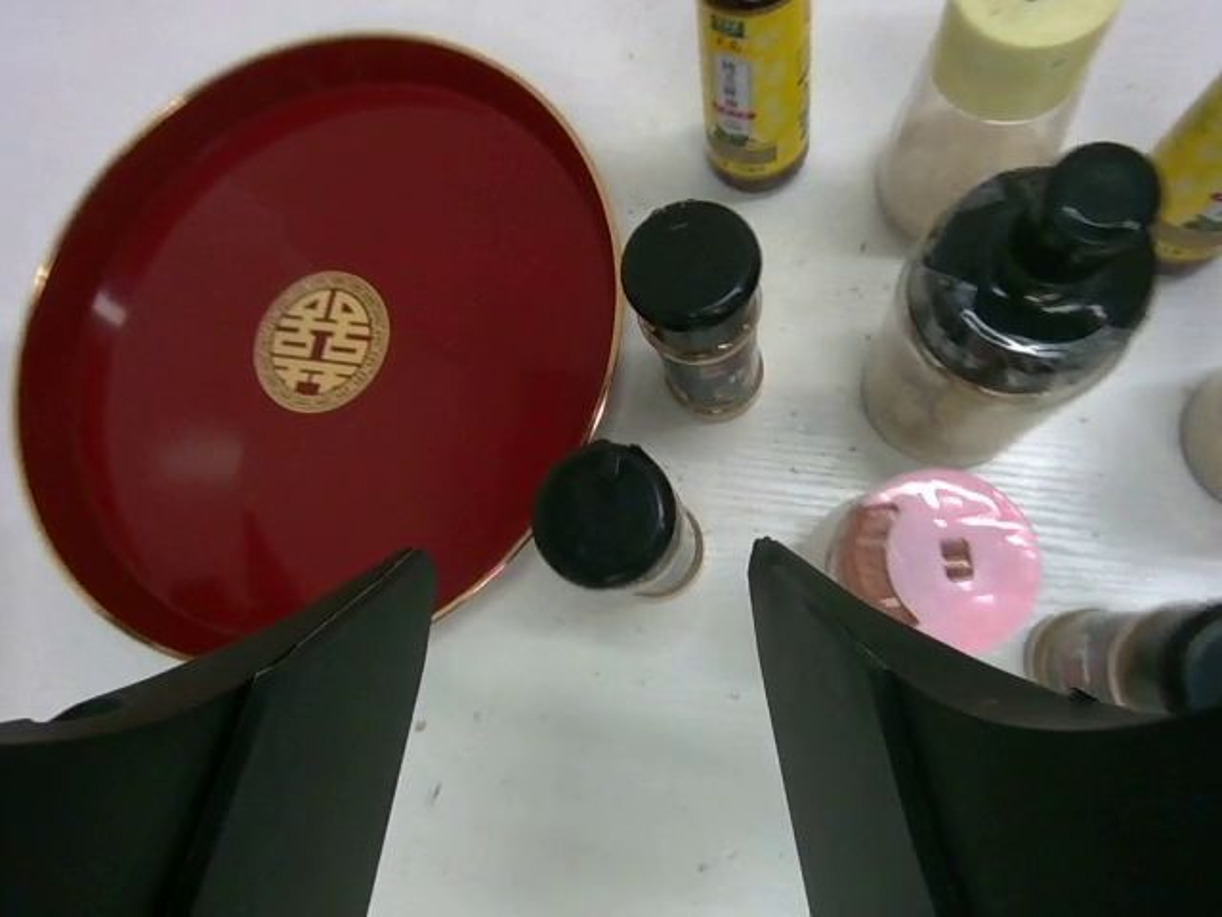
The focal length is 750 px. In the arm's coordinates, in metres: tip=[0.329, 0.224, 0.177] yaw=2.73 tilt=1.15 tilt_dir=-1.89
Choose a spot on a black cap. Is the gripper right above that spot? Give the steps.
Black cap: pixel (604, 505)
Going straight down, the gripper lands at: (641, 590)
Gap right in the image ≈ -0.009 m
Gap up in the image ≈ 0.023 m
Image right, in the arm's axes = (cos(yaw), sin(yaw)) = (cos(2.73), sin(2.73)) = (-0.916, 0.400)
Image up, in the arm's axes = (-sin(yaw), cos(yaw)) = (-0.400, -0.916)
Move = gap right × image right + gap up × image up = -0.009 × (-0.916, 0.400) + 0.023 × (-0.400, -0.916) = (-0.001, -0.025) m
Goal = tip + move = (0.329, 0.224) + (-0.001, -0.025) = (0.328, 0.199) m
Length of the move = √((-0.001)² + (-0.025)²) = 0.025 m
Lined up (within 0.02 m)? 0.025 ≥ 0.02, so no
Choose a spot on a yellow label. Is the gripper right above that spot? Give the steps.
Yellow label: pixel (753, 52)
Going straight down, the gripper lands at: (641, 590)
Gap right in the image ≈ 0.040 m
Gap up in the image ≈ 0.178 m
Image right, in the arm's axes = (cos(yaw), sin(yaw)) = (cos(2.73), sin(2.73)) = (-0.916, 0.400)
Image up, in the arm's axes = (-sin(yaw), cos(yaw)) = (-0.400, -0.916)
Move = gap right × image right + gap up × image up = 0.040 × (-0.916, 0.400) + 0.178 × (-0.400, -0.916) = (-0.108, -0.147) m
Goal = tip + move = (0.329, 0.224) + (-0.108, -0.147) = (0.221, 0.077) m
Length of the move = √((-0.108)² + (-0.147)²) = 0.182 m
Lined up (within 0.02 m)? 0.182 ≥ 0.02, so no
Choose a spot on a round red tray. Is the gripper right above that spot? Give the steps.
Round red tray: pixel (319, 344)
Going straight down, the gripper lands at: (641, 590)
Gap right in the image ≈ -0.169 m
Gap up in the image ≈ 0.129 m
Image right, in the arm's axes = (cos(yaw), sin(yaw)) = (cos(2.73), sin(2.73)) = (-0.916, 0.400)
Image up, in the arm's axes = (-sin(yaw), cos(yaw)) = (-0.400, -0.916)
Move = gap right × image right + gap up × image up = -0.169 × (-0.916, 0.400) + 0.129 × (-0.400, -0.916) = (0.103, -0.186) m
Goal = tip + move = (0.329, 0.224) + (0.103, -0.186) = (0.432, 0.038) m
Length of the move = √(0.103² + (-0.186)²) = 0.213 m
Lined up (within 0.02 m)? 0.213 ≥ 0.02, so no
